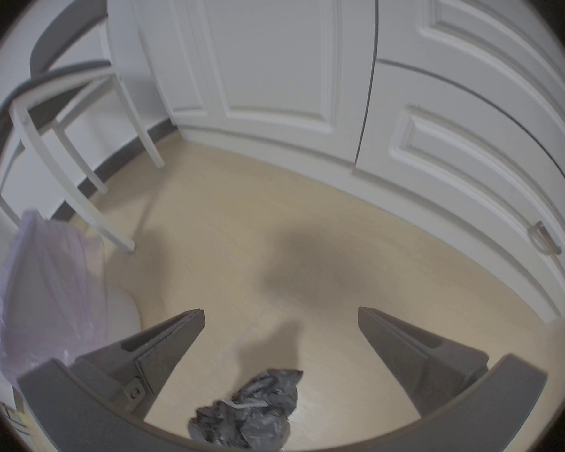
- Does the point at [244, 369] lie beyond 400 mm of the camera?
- nope
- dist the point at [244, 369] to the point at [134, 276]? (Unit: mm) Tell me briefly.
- Just about 297 mm.
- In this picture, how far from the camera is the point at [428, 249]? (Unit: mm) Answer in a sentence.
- The point at [428, 249] sits about 257 mm away.
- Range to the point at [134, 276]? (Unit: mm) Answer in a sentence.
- The depth is 270 mm.
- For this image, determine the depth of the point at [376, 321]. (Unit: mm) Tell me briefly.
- Approximately 71 mm.
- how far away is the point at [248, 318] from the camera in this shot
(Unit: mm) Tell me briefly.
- Depth: 225 mm.
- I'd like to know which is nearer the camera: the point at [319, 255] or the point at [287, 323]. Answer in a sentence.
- The point at [287, 323] is closer to the camera.
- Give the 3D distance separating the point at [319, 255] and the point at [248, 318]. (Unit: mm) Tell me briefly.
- Roughly 152 mm in a straight line.
